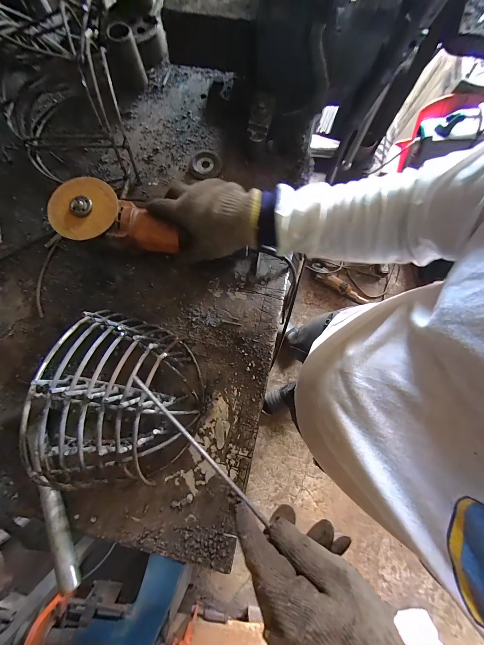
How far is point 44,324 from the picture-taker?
1.338 ft

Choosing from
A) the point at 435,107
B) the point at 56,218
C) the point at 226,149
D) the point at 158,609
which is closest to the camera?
the point at 56,218

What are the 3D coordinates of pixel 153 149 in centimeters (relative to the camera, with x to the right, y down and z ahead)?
(-16.7, -32.9, 47.2)

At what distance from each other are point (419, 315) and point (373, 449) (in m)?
0.14

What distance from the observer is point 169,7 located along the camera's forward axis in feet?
1.19

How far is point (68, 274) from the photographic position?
0.43 meters

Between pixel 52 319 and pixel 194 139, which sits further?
pixel 194 139

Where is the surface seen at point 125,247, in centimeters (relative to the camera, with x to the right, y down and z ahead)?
(-18.3, -11.8, 39.3)

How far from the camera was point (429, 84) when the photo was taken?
116.4 centimetres

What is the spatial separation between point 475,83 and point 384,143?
0.45 metres

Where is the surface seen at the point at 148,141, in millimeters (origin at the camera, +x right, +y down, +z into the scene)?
(-178, -343, 473)

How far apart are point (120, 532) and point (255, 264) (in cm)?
43.9

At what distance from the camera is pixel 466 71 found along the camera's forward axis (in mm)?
948

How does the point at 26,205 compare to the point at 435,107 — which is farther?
the point at 435,107

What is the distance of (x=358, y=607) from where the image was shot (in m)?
0.18

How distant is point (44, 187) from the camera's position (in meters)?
0.45

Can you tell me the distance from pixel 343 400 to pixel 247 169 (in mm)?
432

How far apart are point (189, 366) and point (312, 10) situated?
50.0 centimetres

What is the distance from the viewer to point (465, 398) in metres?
0.19

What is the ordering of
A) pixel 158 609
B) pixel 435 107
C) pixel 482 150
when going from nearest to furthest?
pixel 482 150 < pixel 158 609 < pixel 435 107

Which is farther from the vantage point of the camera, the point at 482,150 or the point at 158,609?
the point at 158,609

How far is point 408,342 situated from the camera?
0.25 metres

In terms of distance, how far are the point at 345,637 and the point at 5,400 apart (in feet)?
1.60
